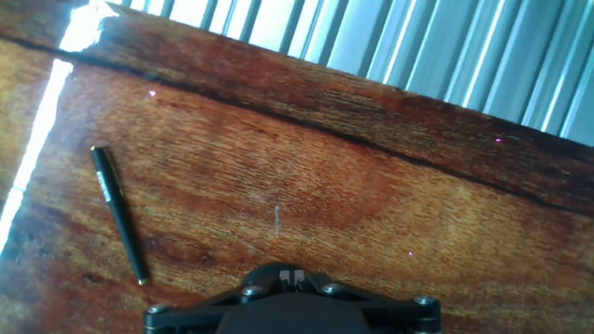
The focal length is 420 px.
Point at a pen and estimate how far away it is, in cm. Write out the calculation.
Position in the image: (106, 171)
Edges: (97, 147), (143, 284)
Apparent span = √((143 - 97)² + (284 - 147)²) = 145 px
Real span ≈ 13.9 cm
Distance = focal length × real span / apparent span = 420 × 13.9 / 145 = 40.3 cm
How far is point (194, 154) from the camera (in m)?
0.41
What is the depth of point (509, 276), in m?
0.41
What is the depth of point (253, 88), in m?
0.41
